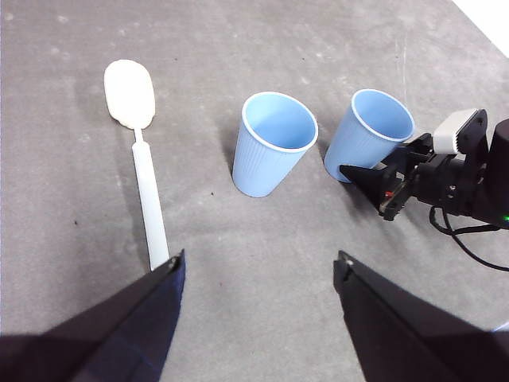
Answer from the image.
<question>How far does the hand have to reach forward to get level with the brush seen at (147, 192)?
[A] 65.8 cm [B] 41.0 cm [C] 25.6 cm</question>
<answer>C</answer>
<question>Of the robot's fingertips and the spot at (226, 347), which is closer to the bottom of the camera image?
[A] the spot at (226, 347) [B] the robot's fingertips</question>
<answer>A</answer>
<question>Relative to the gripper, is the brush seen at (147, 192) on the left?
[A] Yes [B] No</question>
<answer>A</answer>
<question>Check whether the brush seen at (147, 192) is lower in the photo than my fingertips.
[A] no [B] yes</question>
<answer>A</answer>
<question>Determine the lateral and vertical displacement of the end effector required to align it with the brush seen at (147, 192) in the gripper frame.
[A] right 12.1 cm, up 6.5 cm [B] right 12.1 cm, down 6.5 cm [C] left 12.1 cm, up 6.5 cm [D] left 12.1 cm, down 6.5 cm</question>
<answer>D</answer>
